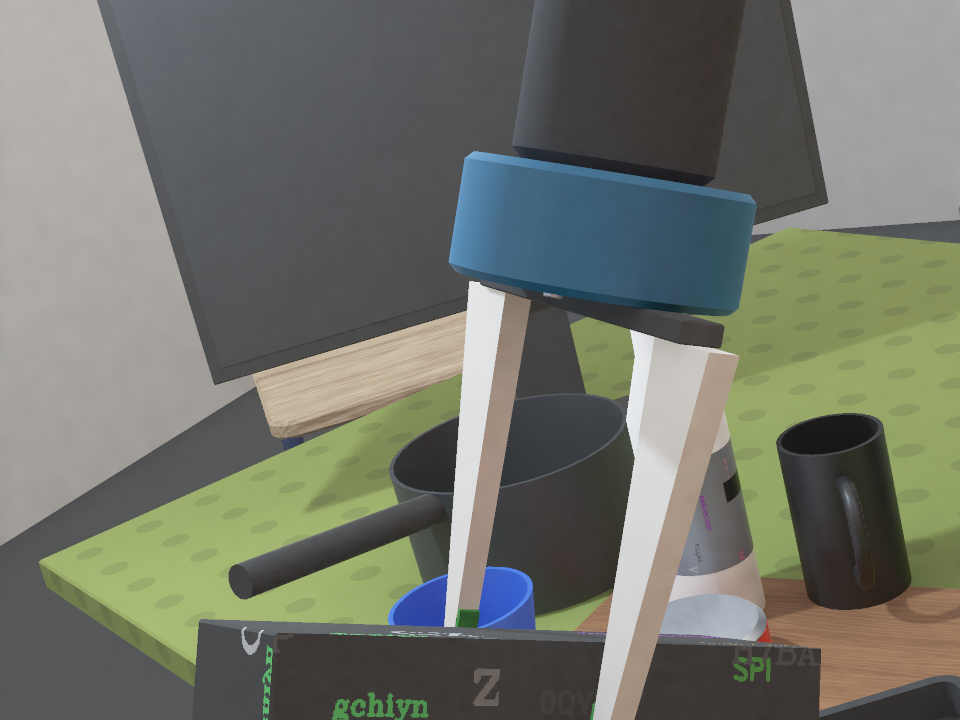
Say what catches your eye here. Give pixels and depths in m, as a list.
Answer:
- mug [844,511]: 1.073 m

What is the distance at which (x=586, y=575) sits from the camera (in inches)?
46.88

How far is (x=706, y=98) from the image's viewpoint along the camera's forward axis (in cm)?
45.3

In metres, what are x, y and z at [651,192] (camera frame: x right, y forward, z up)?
(0.042, 0.436, 0.041)

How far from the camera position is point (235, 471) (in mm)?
3978

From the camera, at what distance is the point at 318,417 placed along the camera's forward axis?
8.880 ft

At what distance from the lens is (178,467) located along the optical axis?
4102 millimetres

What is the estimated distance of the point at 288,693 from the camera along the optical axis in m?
0.43

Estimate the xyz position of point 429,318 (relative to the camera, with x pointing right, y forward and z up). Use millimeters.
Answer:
(-39, 1388, 32)

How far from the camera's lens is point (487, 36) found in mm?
1342

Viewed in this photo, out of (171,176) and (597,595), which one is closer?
(597,595)

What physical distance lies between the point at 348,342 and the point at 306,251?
79 mm

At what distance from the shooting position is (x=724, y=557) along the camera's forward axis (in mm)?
1095

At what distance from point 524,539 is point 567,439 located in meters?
0.16

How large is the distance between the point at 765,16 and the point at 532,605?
0.56 m

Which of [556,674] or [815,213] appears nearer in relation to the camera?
[556,674]

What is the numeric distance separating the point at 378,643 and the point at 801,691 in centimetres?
13.0
